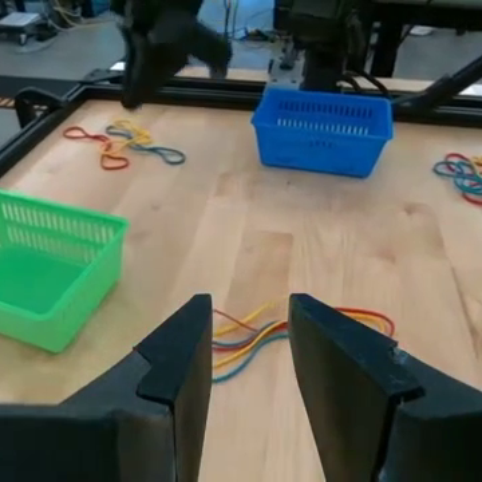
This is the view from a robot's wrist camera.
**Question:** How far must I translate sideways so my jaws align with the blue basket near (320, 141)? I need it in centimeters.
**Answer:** Around 11.0 centimeters right.

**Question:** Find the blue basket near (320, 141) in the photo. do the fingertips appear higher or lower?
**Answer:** In the photo, the fingertips appear lower than the blue basket near (320, 141).

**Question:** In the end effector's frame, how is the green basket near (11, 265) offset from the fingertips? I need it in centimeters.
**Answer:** Move the gripper 19.2 centimeters left, 9.6 centimeters down and 26.6 centimeters forward.

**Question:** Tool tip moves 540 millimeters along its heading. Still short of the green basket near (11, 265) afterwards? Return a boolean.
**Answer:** False

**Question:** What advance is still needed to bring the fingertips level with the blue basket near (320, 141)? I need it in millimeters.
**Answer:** 391 millimeters ahead.

